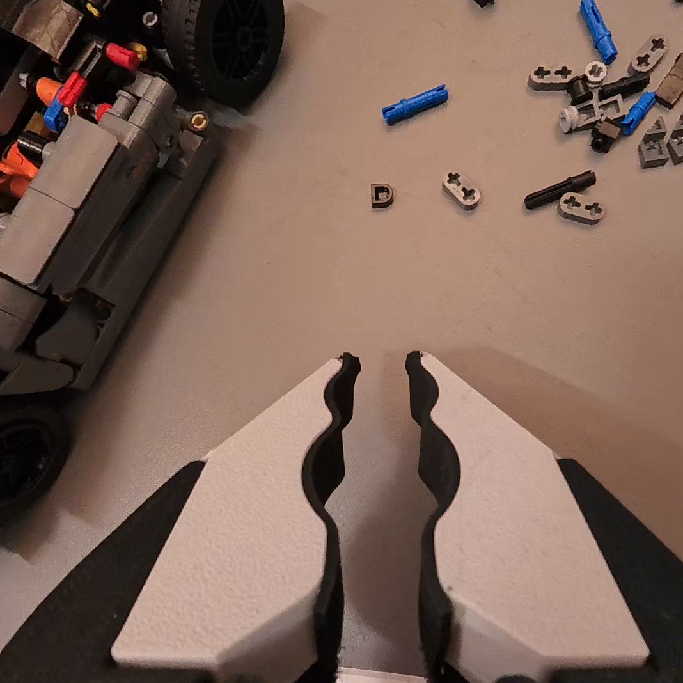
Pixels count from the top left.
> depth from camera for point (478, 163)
Approximately 18.9 centimeters.
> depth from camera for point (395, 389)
Approximately 17.5 centimeters.
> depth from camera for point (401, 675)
Approximately 15.2 centimeters.
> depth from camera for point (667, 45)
Approximately 18.4 centimeters.
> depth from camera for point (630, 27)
Approximately 19.2 centimeters.
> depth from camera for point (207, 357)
Approximately 18.9 centimeters.
